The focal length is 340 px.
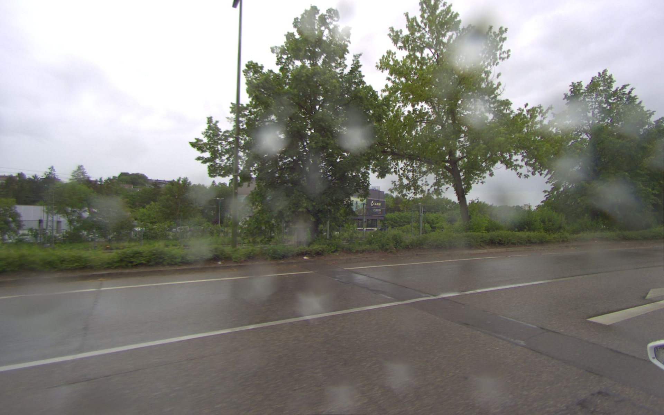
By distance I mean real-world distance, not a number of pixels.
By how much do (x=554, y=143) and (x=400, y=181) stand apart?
7425 mm

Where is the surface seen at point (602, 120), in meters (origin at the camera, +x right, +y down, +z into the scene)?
(14.19, -4.58, 18.04)

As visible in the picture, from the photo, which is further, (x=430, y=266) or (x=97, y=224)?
(x=97, y=224)

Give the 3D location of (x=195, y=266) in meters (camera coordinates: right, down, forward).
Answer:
(-3.31, 1.28, 8.12)

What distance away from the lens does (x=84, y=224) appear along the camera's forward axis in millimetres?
45596

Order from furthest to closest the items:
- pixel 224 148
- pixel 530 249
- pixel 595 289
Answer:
1. pixel 530 249
2. pixel 224 148
3. pixel 595 289

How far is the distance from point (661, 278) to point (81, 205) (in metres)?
57.1

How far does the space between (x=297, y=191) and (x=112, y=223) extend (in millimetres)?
48021

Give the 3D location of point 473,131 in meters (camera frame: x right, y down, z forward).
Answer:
(5.58, -3.01, 13.62)

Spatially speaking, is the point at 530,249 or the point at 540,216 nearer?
the point at 530,249

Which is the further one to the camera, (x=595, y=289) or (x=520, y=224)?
(x=520, y=224)

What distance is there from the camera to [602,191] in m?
18.3

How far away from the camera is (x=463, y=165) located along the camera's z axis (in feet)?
50.6

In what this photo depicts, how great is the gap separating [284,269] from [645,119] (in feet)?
73.5

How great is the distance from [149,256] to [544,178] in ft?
75.4

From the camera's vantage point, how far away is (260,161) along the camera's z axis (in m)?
12.3

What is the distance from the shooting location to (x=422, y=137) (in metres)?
13.7

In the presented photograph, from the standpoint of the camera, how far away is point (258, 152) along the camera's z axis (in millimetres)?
10909

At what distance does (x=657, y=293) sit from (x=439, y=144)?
8483 millimetres

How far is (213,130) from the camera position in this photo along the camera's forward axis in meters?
11.5

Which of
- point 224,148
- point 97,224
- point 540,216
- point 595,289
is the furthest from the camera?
point 97,224

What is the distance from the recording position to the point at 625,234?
1850cm

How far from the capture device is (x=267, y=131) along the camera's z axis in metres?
10.6
